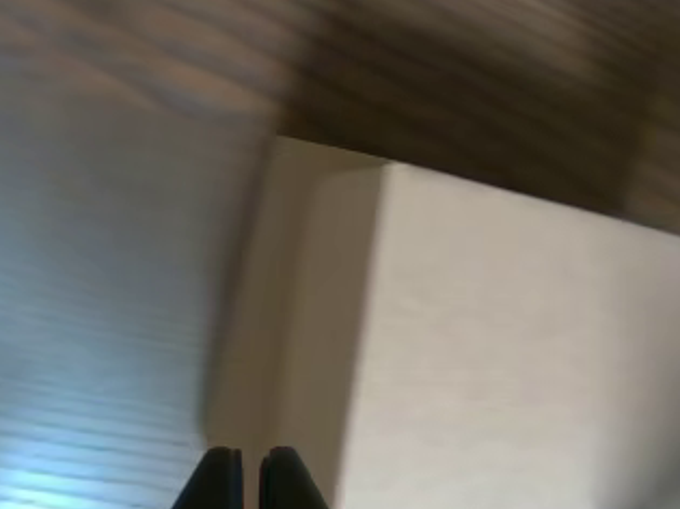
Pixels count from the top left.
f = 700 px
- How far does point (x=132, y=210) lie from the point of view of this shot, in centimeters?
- Close to 26.8 centimeters.
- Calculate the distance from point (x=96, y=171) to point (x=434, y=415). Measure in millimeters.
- 151 millimeters or so.
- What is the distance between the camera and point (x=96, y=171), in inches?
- Approximately 10.1 inches.
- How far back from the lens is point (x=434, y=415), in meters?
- I'd estimate 0.207 meters.
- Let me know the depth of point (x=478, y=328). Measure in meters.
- Maybe 0.215 meters.
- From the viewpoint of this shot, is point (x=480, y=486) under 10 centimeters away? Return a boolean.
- false
